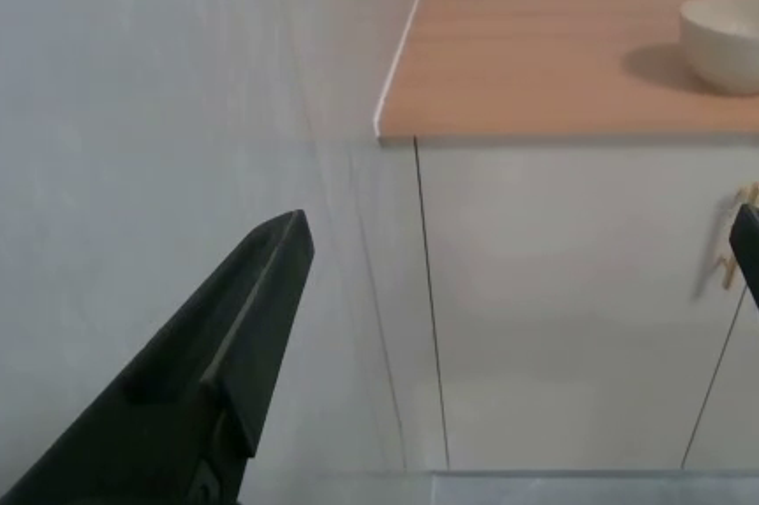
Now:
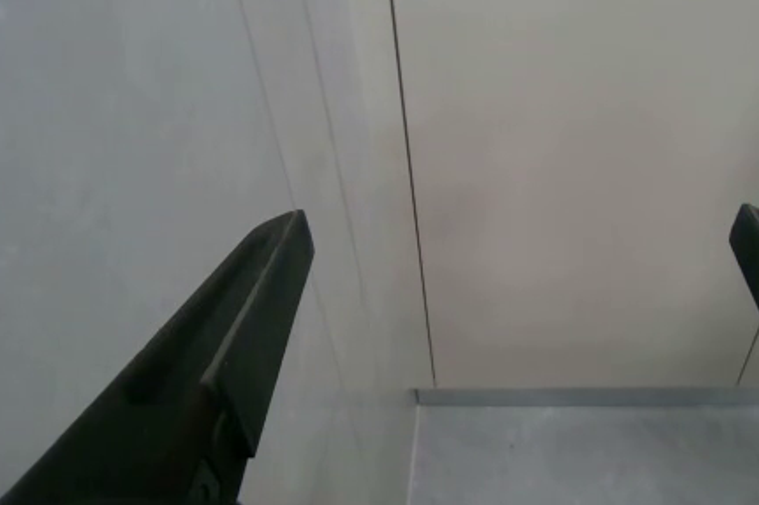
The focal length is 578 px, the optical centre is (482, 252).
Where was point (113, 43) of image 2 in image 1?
[311, 434]
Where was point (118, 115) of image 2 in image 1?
[312, 464]
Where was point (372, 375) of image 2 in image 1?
[405, 484]
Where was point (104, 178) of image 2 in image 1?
[309, 498]
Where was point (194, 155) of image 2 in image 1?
[333, 451]
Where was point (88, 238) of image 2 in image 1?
out of view
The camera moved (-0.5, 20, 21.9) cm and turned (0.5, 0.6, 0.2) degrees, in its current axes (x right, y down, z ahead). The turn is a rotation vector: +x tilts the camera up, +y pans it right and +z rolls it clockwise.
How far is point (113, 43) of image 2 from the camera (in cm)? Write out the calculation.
Match in image 1: (311, 434)
Lens distortion: small
Corrected for the turn = (311, 434) rotated by (-0.5, -0.6, -0.2) degrees = (305, 441)
Disparity in y = 441 - 43 = 398 px
Pixels from centre = 441 - 252 = 189 px
Depth = (focal length * move down - pixels from centre * move ahead) / disparity = (578 * 20 - 189 * 21.9) / 398 = (11560 - 4139.1) / 398 = 7420.9 / 398 = 18.6 cm
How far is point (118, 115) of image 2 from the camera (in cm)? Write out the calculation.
Match in image 1: (312, 464)
Lens distortion: small
Corrected for the turn = (312, 464) rotated by (-0.5, -0.6, -0.2) degrees = (306, 471)
Disparity in y = 471 - 115 = 356 px
Pixels from centre = 471 - 252 = 219 px
Depth = (focal length * move down - pixels from centre * move ahead) / disparity = (578 * 20 - 219 * 21.9) / 356 = (11560 - 4796.1) / 356 = 6763.9 / 356 = 19.0 cm
